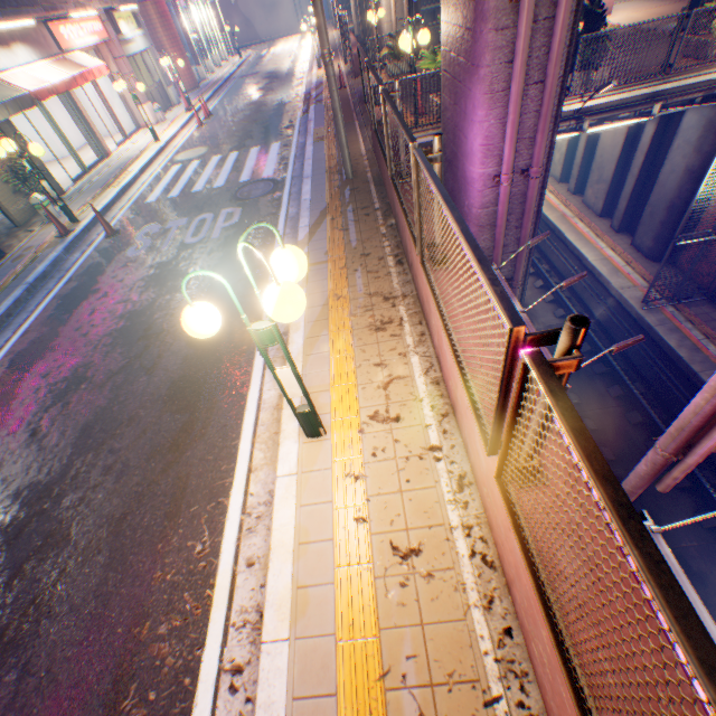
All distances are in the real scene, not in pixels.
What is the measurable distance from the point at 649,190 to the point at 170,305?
17014mm

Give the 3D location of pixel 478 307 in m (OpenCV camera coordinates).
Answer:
(1.17, -0.50, 3.49)

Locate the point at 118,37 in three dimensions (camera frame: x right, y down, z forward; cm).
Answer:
(-1060, -1416, 1582)

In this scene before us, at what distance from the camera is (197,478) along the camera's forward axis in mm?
4164

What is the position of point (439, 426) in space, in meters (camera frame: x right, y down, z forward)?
(0.86, 0.73, 3.81)

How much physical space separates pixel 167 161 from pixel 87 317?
9734mm

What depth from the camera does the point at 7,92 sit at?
32.3ft

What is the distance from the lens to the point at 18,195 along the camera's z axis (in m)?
10.9

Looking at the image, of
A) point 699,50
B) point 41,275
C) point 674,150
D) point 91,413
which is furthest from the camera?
point 674,150

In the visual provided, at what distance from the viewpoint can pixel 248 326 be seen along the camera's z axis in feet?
9.16

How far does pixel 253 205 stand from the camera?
9.36 meters

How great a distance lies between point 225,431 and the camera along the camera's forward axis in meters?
4.55

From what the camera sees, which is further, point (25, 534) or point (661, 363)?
point (661, 363)

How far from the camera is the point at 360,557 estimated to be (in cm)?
310

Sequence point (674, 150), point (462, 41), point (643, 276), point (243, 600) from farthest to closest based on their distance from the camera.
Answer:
point (643, 276)
point (674, 150)
point (462, 41)
point (243, 600)

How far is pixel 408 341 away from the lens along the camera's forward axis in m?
4.75

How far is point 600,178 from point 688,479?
12855 mm

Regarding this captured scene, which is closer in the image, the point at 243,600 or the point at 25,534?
the point at 243,600

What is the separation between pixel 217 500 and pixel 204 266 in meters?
5.33

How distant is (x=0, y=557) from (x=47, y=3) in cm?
1587

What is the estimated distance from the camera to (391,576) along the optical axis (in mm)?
2969

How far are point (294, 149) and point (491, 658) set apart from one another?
44.2 ft

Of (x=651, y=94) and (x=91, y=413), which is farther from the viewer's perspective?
(x=651, y=94)
